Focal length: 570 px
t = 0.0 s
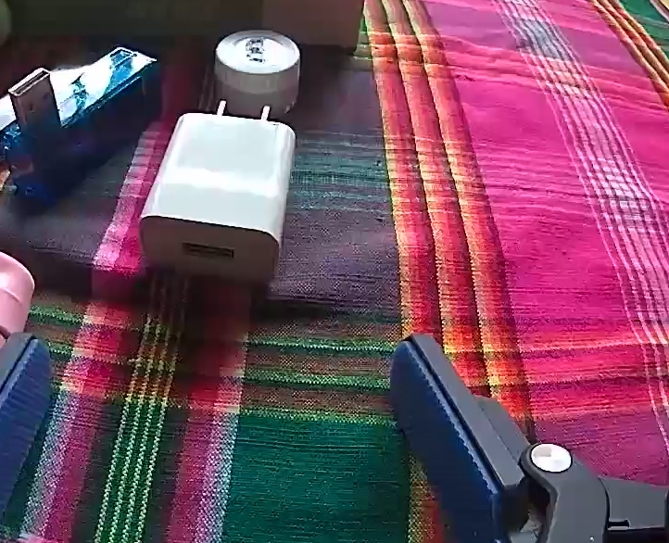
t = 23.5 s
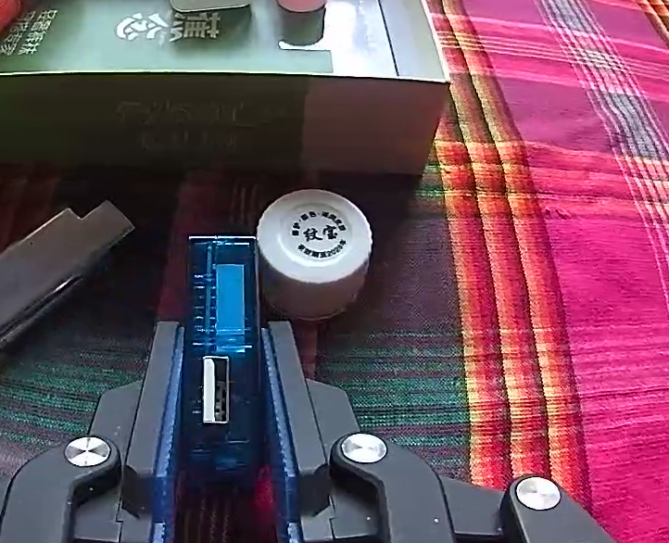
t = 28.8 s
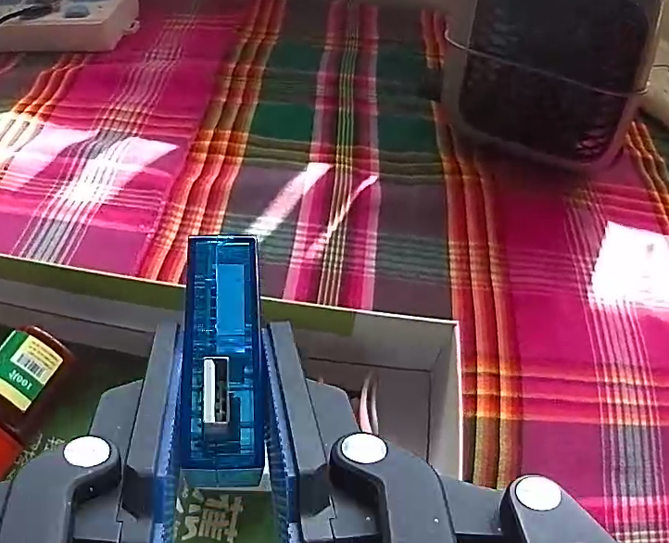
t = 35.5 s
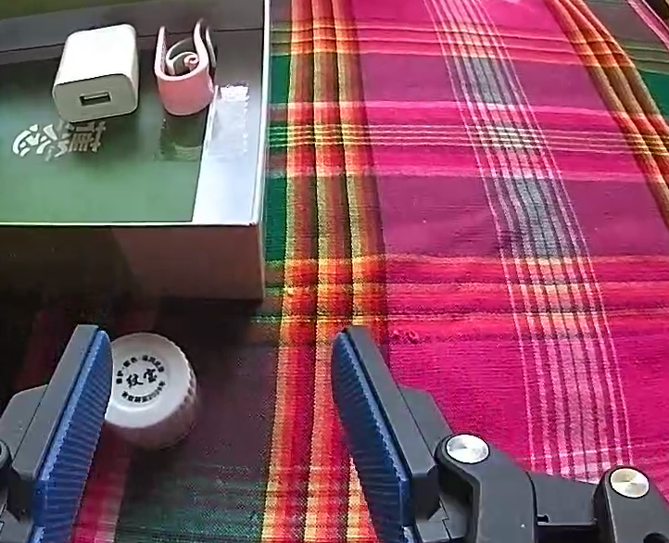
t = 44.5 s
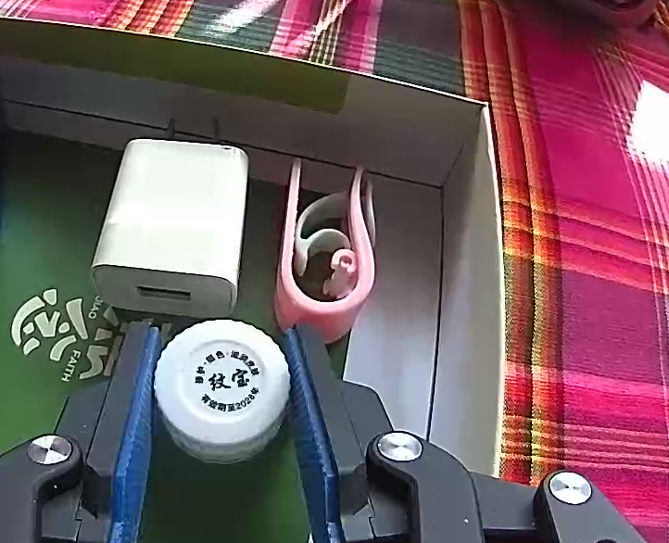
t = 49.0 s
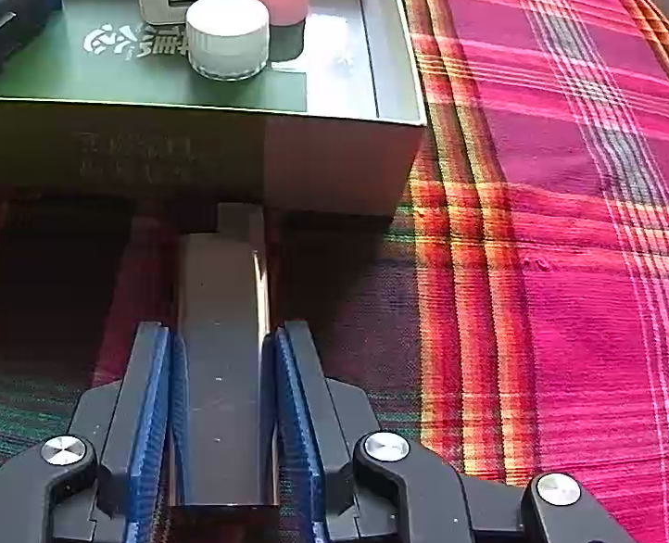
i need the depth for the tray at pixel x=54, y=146 Its depth is about 5.0 inches.
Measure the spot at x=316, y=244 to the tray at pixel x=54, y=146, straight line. Looks like 2.8 inches.
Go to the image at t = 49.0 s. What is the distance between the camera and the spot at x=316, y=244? Somewhere near 5.9 inches.
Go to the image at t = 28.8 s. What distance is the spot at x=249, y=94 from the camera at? The camera is 13.6 inches from the spot at x=249, y=94.
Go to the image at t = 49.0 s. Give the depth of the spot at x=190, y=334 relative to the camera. It's 4.7 inches away.
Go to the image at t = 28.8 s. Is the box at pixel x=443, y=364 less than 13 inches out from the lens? yes
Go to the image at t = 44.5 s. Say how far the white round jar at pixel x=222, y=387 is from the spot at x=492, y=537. It's about 2.3 inches.
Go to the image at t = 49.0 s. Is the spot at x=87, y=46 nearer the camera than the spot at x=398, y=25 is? no
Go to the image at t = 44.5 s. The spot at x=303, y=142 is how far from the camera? Around 6.2 inches.
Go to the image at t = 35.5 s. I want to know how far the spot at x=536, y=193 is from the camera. About 7.6 inches.
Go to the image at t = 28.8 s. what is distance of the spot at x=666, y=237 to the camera 11.7 inches, roughly.
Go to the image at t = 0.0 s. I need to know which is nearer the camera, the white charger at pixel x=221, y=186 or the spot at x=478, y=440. The spot at x=478, y=440, by the look of it.
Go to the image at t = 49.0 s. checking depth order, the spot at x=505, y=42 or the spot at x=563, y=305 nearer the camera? The spot at x=563, y=305 is closer.
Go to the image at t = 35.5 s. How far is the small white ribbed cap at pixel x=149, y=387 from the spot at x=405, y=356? Approximately 2.7 inches.
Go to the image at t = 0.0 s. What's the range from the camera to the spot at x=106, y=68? 5.9 inches.
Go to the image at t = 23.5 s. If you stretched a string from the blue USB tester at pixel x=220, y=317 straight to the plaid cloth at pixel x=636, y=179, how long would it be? Estimated: 5.8 inches.
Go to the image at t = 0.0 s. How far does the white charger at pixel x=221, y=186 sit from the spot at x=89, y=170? It comes to 2.0 inches.
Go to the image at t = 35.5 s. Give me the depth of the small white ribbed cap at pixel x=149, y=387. Around 5.2 inches.
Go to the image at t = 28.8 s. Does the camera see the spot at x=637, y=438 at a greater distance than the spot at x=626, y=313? no
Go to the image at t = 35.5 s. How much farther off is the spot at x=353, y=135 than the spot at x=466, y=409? It's 2.3 inches deeper.
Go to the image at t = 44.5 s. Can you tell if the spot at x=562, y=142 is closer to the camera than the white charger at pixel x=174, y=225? no
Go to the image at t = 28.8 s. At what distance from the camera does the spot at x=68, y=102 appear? 12.7 inches.
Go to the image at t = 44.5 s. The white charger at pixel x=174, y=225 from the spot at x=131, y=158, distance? The distance is about 0.9 inches.
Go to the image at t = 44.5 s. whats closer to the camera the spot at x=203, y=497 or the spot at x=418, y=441 The spot at x=418, y=441, it seems.
